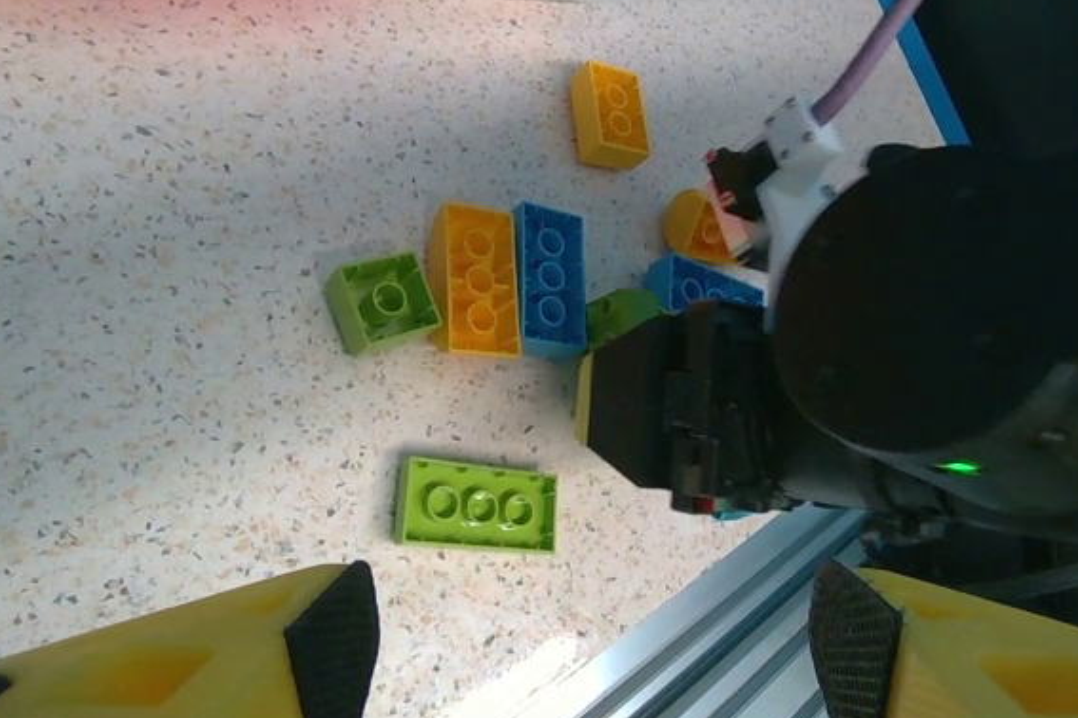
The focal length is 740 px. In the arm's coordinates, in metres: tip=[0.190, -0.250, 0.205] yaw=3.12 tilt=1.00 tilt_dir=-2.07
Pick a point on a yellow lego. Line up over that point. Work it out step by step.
Yellow lego: at (468, 263)
Where the gripper would land: (259, 609)
Offset right in the image ≈ 0.055 m
Offset up in the image ≈ 0.134 m
Image right, in the arm's axes = (cos(yaw), sin(yaw)) = (cos(3.12), sin(3.12)) = (-1.000, 0.022)
Image up, in the arm's axes = (-sin(yaw), cos(yaw)) = (-0.022, -1.000)
Move = offset right × image right + offset up × image up = 0.055 × (-1.000, 0.022) + 0.134 × (-0.022, -1.000) = (-0.058, -0.133) m
Goal = tip + move = (0.190, -0.250) + (-0.058, -0.133) = (0.132, -0.383) m
Distance to move = √((-0.058)² + (-0.133)²) = 0.145 m
Already lined up (within 0.02 m)? 0.145 ≥ 0.02, so no
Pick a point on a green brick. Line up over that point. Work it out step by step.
Green brick: at (464, 506)
Where the gripper would land: (259, 609)
Offset right in the image ≈ 0.066 m
Offset up in the image ≈ 0.038 m
Image right, in the arm's axes = (cos(yaw), sin(yaw)) = (cos(3.12), sin(3.12)) = (-1.000, 0.022)
Image up, in the arm's axes = (-sin(yaw), cos(yaw)) = (-0.022, -1.000)
Move = offset right × image right + offset up × image up = 0.066 × (-1.000, 0.022) + 0.038 × (-0.022, -1.000) = (-0.067, -0.037) m
Goal = tip + move = (0.190, -0.250) + (-0.067, -0.037) = (0.123, -0.287) m
Distance to move = √((-0.067)² + (-0.037)²) = 0.077 m
Already lined up (within 0.02 m)? 0.077 ≥ 0.02, so no
